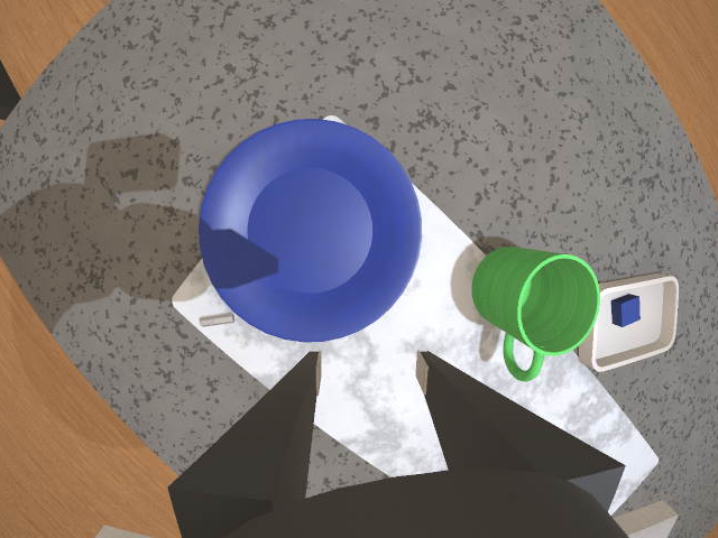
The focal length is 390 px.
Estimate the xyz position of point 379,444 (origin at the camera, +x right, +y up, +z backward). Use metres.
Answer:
(0.023, -0.187, -0.386)

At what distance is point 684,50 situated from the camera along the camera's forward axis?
112.0 centimetres

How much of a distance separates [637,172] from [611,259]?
0.376 feet

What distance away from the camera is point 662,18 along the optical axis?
1097 mm

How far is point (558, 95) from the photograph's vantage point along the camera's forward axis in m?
0.360

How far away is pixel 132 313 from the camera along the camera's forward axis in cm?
35.2

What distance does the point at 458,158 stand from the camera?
36.0 cm

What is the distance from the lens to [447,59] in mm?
348

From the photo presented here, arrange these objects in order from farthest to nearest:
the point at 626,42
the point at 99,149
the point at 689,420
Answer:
the point at 689,420 → the point at 626,42 → the point at 99,149

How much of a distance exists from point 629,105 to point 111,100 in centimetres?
59.3

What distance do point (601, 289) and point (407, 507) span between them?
0.419 meters

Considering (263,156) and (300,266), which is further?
(300,266)

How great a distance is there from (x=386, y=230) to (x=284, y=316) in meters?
0.122

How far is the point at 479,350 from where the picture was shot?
1.254 ft

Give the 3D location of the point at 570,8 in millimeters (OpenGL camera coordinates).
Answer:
(258, 314, -349)

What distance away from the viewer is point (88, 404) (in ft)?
3.606

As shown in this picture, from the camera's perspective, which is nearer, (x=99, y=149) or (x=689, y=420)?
(x=99, y=149)

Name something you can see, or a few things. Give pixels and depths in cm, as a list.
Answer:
- mug [545, 302]: 36.2 cm
- plate [310, 230]: 35.2 cm
- block [625, 309]: 36.9 cm
